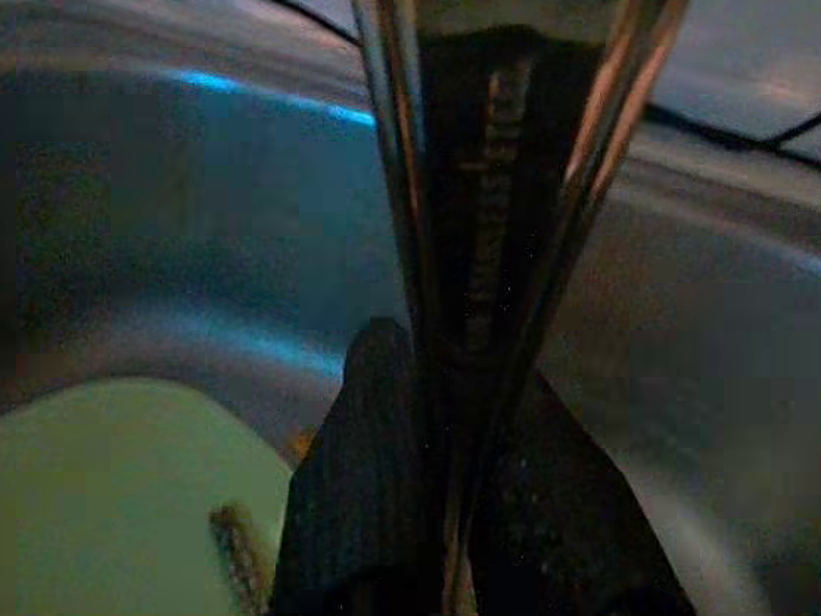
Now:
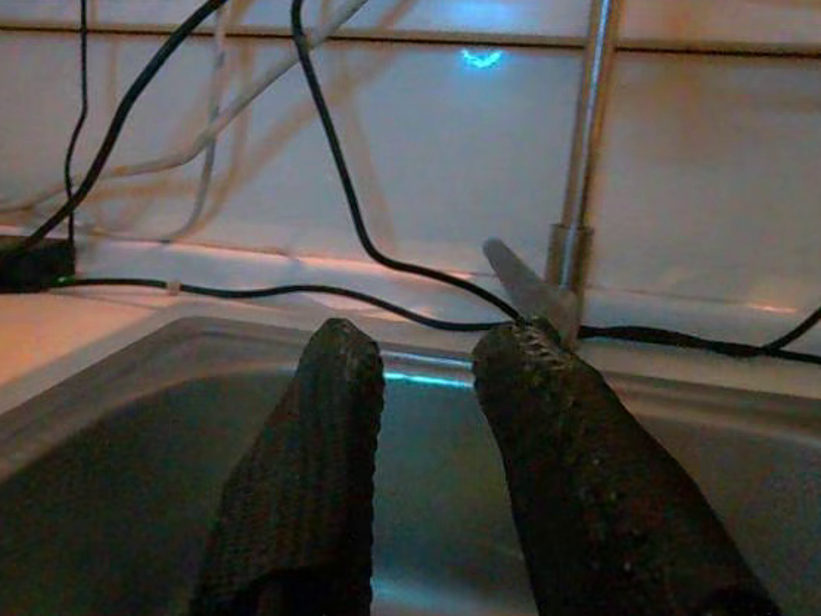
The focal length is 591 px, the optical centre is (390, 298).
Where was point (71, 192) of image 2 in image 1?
out of view
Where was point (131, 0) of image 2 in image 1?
out of view
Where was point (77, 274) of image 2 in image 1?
out of view
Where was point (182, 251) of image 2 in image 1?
out of view
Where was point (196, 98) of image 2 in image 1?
out of view
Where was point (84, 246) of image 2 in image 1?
out of view
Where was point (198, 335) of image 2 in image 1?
[63, 17]
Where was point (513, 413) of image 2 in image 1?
on the gripper
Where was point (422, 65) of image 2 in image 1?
out of view
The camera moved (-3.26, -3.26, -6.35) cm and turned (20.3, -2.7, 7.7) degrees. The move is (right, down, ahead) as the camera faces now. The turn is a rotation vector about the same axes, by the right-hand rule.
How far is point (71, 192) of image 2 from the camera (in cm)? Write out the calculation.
Match in image 1: out of view, so can't triangulate
Depth ≈ 45.8 cm
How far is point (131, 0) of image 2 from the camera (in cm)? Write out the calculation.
Match in image 1: out of view, so can't triangulate
Depth ≈ 41.2 cm
